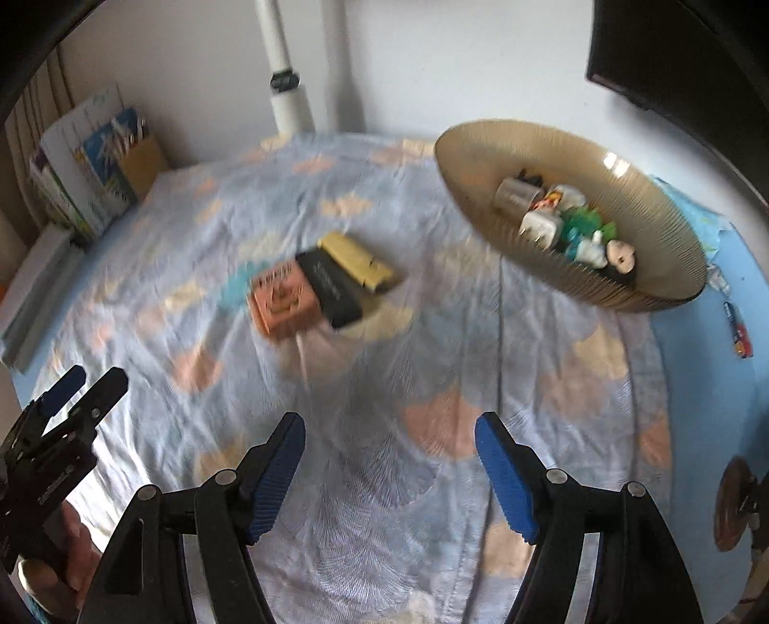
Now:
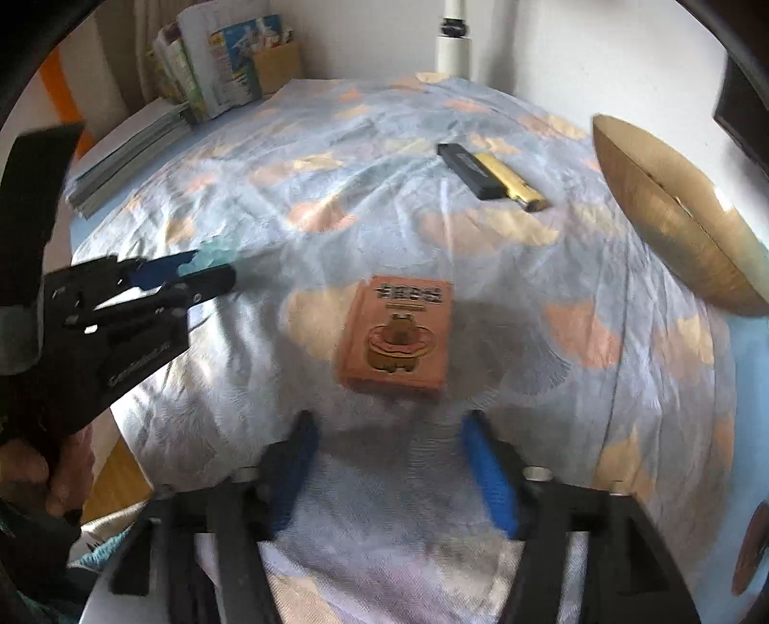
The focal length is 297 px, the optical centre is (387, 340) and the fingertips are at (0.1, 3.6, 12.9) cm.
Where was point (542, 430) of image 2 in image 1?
[417, 533]
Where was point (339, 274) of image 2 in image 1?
[223, 434]
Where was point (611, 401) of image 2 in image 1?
[488, 483]
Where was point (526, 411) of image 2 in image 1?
[398, 522]
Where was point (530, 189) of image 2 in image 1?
[378, 265]
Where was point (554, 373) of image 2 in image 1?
[421, 478]
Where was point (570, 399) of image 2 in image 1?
[442, 497]
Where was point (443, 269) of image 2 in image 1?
[302, 405]
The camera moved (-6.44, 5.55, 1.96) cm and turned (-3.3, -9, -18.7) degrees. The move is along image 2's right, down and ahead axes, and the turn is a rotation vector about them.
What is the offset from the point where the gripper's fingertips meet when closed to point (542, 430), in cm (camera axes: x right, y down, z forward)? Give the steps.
In image 1: (417, 533)
Lens distortion: too large to triangulate
Estimated depth: about 11.5 cm
Right of the camera: about 6.9 cm
Down from the camera: about 4.0 cm
From the fingertips = (right, down, depth) - fingertips = (6.9, 4.0, 11.5) - (0.1, 3.6, 12.9) = (6.8, 0.4, -1.4) cm
Is that point where the fingertips would close? no
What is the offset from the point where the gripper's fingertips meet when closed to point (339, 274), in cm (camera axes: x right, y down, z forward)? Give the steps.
In image 1: (223, 434)
Lens distortion: too large to triangulate
Estimated depth: about 16.3 cm
Right of the camera = (x - centre x) * depth / focal length = (339 - 387) * 16.3 / 297 = -2.6 cm
Down from the camera = (y - centre y) * depth / focal length = (274 - 340) * 16.3 / 297 = -3.6 cm
From the fingertips = (right, down, depth) - fingertips = (-2.6, -3.6, 16.3) - (0.1, 3.6, 12.9) = (-2.7, -7.2, 3.4) cm
Is that point where the fingertips would close? no
